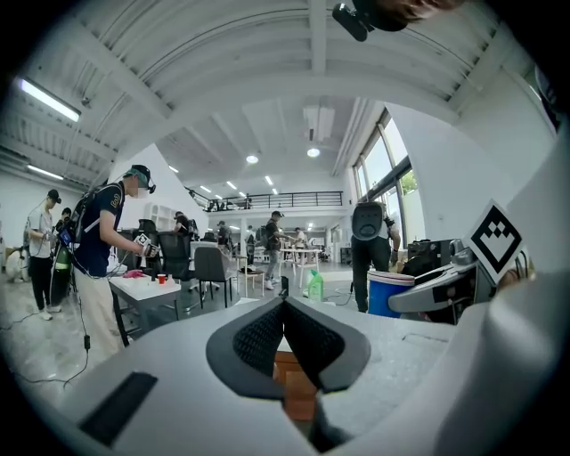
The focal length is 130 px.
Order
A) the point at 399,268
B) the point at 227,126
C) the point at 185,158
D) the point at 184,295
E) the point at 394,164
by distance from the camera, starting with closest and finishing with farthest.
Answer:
1. the point at 184,295
2. the point at 399,268
3. the point at 394,164
4. the point at 227,126
5. the point at 185,158

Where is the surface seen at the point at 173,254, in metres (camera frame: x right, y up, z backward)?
(-1.420, -0.325, -1.433)

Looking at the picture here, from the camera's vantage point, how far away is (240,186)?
7.304 meters

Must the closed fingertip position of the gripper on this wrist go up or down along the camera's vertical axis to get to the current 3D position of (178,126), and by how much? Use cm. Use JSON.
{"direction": "up", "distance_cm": 143.4}

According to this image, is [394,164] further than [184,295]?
Yes

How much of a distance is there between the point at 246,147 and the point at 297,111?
10.718 feet

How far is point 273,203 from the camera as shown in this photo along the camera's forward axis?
6.924 metres

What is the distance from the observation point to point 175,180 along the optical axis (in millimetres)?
3544

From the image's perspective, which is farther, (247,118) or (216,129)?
(216,129)

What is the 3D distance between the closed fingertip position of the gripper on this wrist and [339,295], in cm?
238.3

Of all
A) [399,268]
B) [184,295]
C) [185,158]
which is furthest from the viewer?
[185,158]

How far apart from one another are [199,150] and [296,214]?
20.046 feet

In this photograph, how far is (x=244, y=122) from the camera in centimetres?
473.5

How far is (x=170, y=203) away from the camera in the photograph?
3355 mm

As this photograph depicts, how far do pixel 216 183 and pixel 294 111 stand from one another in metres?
5.437

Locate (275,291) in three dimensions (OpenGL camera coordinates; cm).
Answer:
(-15.3, -115.6, -234.8)

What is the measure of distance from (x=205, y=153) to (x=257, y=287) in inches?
290.55

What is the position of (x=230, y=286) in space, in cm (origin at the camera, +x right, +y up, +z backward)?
(-78.5, -84.0, -181.0)

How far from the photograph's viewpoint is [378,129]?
10.189 feet

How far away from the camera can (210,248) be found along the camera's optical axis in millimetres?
1409

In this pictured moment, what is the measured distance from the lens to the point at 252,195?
726.7cm

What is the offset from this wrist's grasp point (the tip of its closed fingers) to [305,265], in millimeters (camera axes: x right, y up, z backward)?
(440, -699, -2564)

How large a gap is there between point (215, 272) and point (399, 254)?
3252mm

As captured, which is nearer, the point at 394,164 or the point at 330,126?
the point at 394,164

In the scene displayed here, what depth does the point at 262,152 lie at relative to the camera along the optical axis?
255.01 inches

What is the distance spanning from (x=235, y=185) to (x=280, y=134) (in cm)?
371.2

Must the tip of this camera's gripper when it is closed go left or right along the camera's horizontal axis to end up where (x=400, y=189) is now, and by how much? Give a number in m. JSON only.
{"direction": "right", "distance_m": 2.941}
